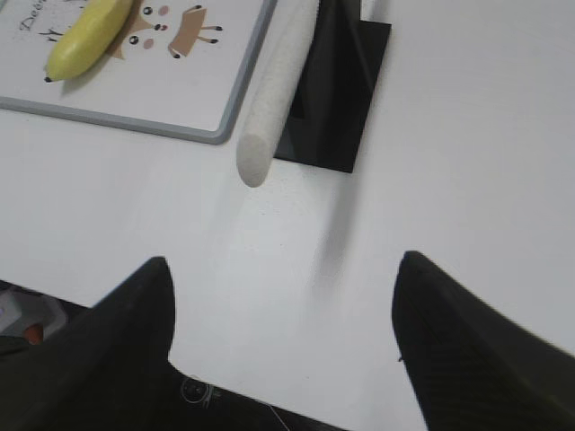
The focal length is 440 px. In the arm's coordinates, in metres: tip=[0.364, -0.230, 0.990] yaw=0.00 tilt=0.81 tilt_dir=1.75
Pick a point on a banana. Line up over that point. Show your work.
Banana: at (84, 42)
Where the gripper would land: (337, 339)
Offset right in the picture ≈ -0.220 m
Offset up in the picture ≈ 0.271 m
Picture right, in the arm's axes = (cos(yaw), sin(yaw)) = (cos(0.00), sin(0.00)) = (1.000, 0.000)
Picture up, in the arm's axes = (-sin(yaw), cos(yaw)) = (0.000, 1.000)
Move = offset right × picture right + offset up × picture up = -0.220 × (1.000, 0.000) + 0.271 × (0.000, 1.000) = (-0.220, 0.271) m
Target = tip + move = (0.364, -0.230) + (-0.220, 0.271) = (0.144, 0.041) m
Length of the move = √((-0.220)² + 0.271²) = 0.349 m
Lined up to begin with (within 0.02 m)? 0.349 ≥ 0.02, so no
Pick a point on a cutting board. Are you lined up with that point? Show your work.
Cutting board: at (172, 75)
Where the gripper would land: (337, 339)
Offset right in the picture ≈ -0.142 m
Offset up in the picture ≈ 0.242 m
Picture right, in the arm's axes = (cos(yaw), sin(yaw)) = (cos(0.00), sin(0.00)) = (1.000, 0.000)
Picture up, in the arm's axes = (-sin(yaw), cos(yaw)) = (0.000, 1.000)
Move = offset right × picture right + offset up × picture up = -0.142 × (1.000, 0.000) + 0.242 × (0.000, 1.000) = (-0.142, 0.242) m
Target = tip + move = (0.364, -0.230) + (-0.142, 0.242) = (0.222, 0.012) m
Length of the move = √((-0.142)² + 0.242²) = 0.281 m
Lined up (within 0.02 m)? 0.281 ≥ 0.02, so no
